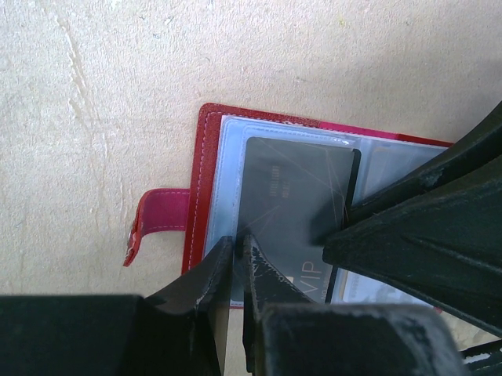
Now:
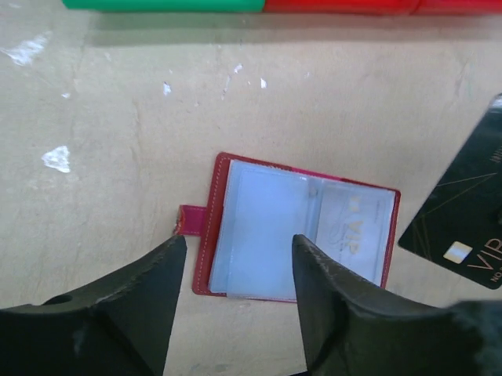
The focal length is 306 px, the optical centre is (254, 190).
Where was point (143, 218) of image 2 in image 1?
[108, 208]
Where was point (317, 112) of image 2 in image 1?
[366, 21]
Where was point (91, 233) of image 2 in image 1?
[35, 234]
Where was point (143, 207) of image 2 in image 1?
[104, 192]
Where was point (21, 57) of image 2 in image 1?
out of view
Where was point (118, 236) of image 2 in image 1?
[75, 235]
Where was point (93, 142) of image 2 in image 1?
[8, 97]
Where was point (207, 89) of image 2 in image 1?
out of view
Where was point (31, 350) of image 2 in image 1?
on the gripper
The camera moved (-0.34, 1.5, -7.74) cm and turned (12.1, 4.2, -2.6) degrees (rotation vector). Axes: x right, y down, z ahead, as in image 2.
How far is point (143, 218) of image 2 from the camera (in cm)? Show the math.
Match in image 1: (108, 208)
Lens distortion: small
With the camera's turn undone = (108, 208) rotated by (-12.1, -4.2, 2.6) degrees = (71, 269)
Disparity in x = 71 − 143 = -72 px
Pixels from centre = 71 − 254 = -183 px
Depth = (focal length × move right − pixels from centre × move ahead) / disparity = (306 × (-0.34) − (-183) × (-7.74)) / (-72) = (-104.04 − 1416.42) / (-72) = -1520.46 / (-72) = 21.1 cm
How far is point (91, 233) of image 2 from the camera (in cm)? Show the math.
Match in image 1: (35, 234)
Lens distortion: small
With the camera's turn undone = (35, 234) rotated by (-12.1, -4.2, 2.6) degrees = (-18, 296)
Disparity in x = -18 − 91 = -109 px
Pixels from centre = -18 − 254 = -272 px
Depth = (focal length × move right − pixels from centre × move ahead) / disparity = (306 × (-0.34) − (-272) × (-7.74)) / (-109) = (-104.04 − 2105.28) / (-109) = -2209.32 / (-109) = 20.3 cm
